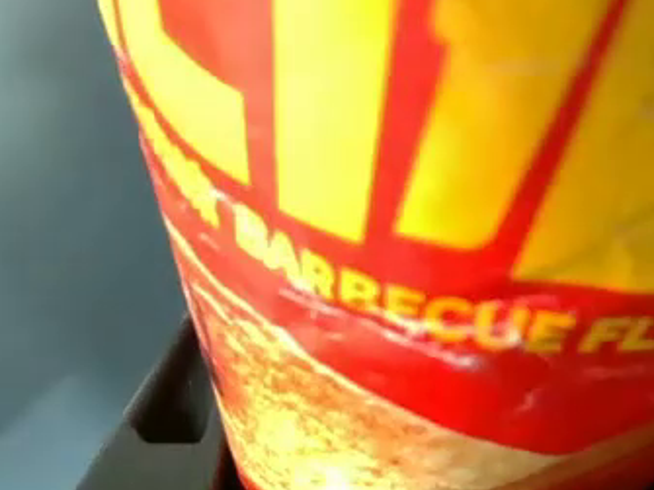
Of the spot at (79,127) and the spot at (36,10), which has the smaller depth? spot at (79,127)
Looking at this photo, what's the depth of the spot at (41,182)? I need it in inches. 9.9
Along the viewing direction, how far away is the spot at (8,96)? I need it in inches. 11.2
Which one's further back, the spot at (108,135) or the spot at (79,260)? spot at (108,135)
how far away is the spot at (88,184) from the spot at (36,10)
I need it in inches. 5.1
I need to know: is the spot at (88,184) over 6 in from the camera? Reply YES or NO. YES.
